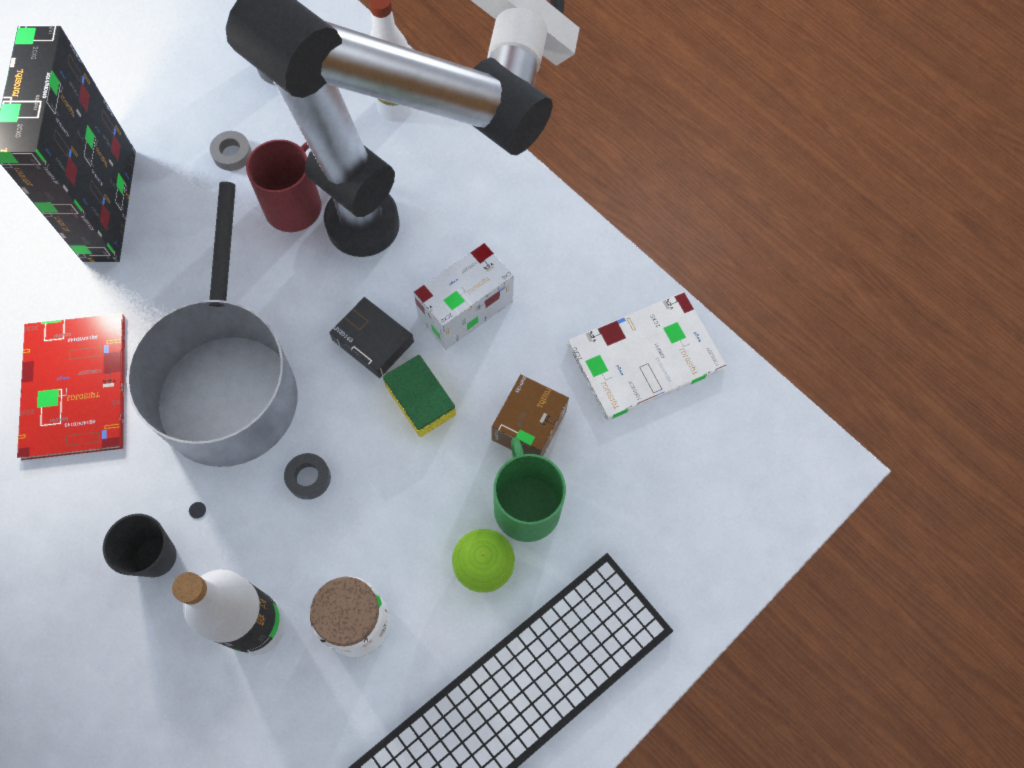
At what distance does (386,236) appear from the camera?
1.430 m

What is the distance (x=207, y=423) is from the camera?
135.3 centimetres

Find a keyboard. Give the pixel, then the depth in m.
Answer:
(530, 679), 1.226 m

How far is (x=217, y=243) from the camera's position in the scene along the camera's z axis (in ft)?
4.308

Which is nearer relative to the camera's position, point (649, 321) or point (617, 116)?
point (649, 321)

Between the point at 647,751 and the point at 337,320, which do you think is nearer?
the point at 337,320

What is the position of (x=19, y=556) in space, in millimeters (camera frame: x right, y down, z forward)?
(-648, 227, 1288)

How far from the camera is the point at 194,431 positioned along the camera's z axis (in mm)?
1349

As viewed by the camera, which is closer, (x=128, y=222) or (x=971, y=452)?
(x=128, y=222)

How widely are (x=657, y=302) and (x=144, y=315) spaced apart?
0.742 m

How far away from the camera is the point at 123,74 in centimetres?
156.4

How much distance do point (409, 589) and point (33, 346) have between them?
638mm

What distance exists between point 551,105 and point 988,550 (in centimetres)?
158.4

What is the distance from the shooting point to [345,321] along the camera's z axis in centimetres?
138.3

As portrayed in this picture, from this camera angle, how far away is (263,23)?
1.009m

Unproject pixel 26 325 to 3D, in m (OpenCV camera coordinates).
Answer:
(-0.691, -0.083, 1.392)

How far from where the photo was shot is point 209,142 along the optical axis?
1.521 m

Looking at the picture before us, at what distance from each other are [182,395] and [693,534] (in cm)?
73.0
